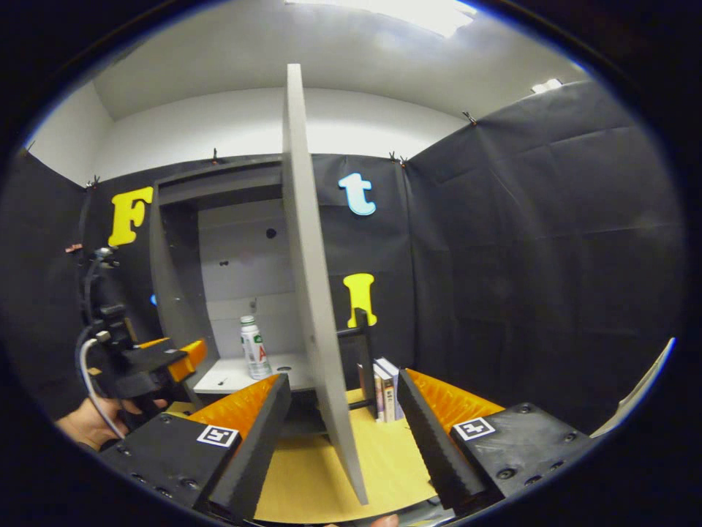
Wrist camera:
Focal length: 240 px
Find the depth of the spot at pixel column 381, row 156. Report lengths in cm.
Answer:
I'd estimate 143.0 cm.
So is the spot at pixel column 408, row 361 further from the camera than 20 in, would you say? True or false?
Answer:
true
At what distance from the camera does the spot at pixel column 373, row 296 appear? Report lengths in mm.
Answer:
Roughly 1263 mm from the viewpoint.
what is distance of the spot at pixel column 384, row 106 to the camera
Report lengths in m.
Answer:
Maybe 1.523 m.
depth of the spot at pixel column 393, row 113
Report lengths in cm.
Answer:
The camera is 155.1 cm from the spot at pixel column 393, row 113.
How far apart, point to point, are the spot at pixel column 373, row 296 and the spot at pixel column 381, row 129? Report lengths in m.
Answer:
Looks like 1.339 m.
